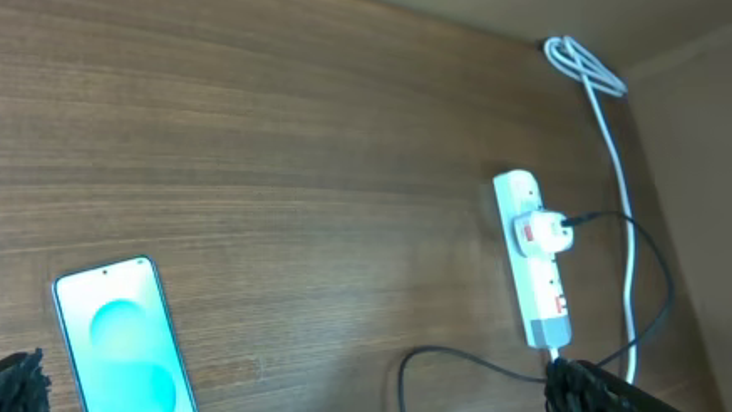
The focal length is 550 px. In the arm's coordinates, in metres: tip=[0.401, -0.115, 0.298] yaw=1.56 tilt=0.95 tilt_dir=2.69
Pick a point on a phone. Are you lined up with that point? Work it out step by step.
Phone: pixel (141, 411)
Where the gripper would land if it went straight down: (50, 394)
Error right in the picture ≈ 0.057 m
Error up in the picture ≈ -0.009 m
Picture right, in the arm's axes = (cos(yaw), sin(yaw)) = (cos(1.56), sin(1.56)) = (0.011, 1.000)
Picture up, in the arm's axes = (-sin(yaw), cos(yaw)) = (-1.000, 0.011)
Move = error right × picture right + error up × picture up = 0.057 × (0.011, 1.000) + (-0.009) × (-1.000, 0.011) = (0.010, 0.057) m
New position = tip + move = (0.401, -0.115) + (0.010, 0.057) = (0.411, -0.058) m
Length of the move = √(0.010² + 0.057²) = 0.058 m
Lined up (within 0.02 m)? 0.058 ≥ 0.02, so no
